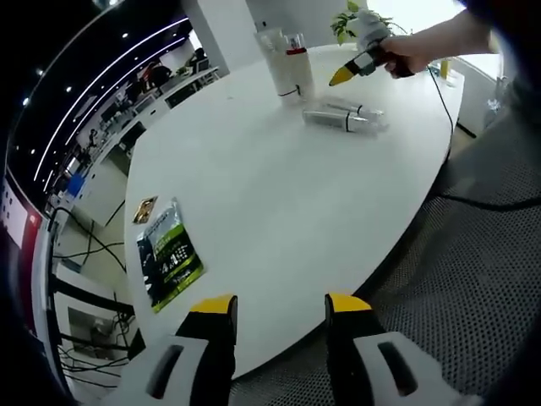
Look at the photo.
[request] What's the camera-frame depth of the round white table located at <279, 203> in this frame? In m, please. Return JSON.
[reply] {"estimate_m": 0.213}
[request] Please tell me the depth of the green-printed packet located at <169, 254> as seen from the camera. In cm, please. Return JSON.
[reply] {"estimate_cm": 21.5}
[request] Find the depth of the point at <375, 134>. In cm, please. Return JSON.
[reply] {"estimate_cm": 23.5}
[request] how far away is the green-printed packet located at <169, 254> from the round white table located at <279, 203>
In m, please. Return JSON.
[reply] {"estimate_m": 0.171}
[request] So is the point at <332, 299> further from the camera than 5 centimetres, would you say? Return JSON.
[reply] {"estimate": true}
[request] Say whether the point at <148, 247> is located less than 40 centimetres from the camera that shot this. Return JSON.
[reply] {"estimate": true}
